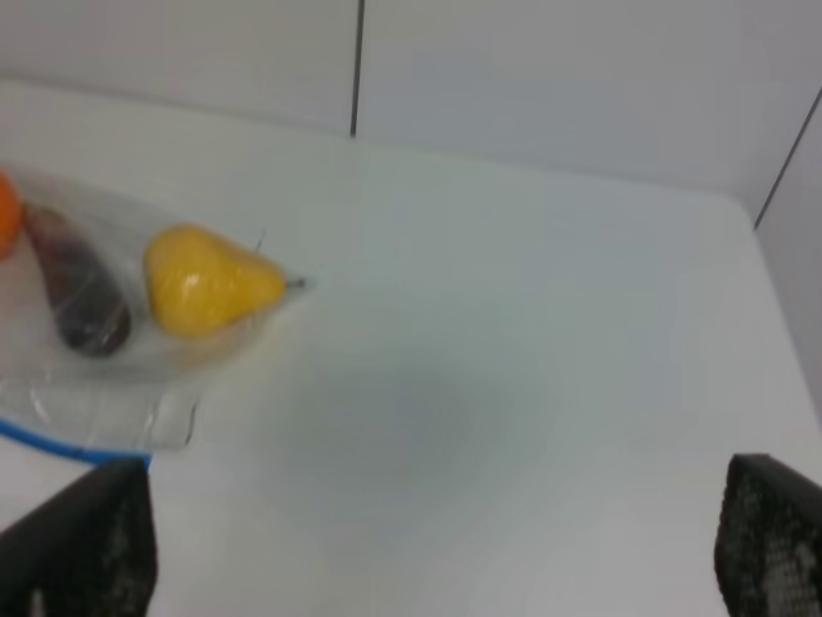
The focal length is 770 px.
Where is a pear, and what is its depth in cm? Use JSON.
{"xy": [207, 278], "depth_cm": 51.3}
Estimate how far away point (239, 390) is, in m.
0.511
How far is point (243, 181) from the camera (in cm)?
67.9
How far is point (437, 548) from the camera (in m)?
0.441
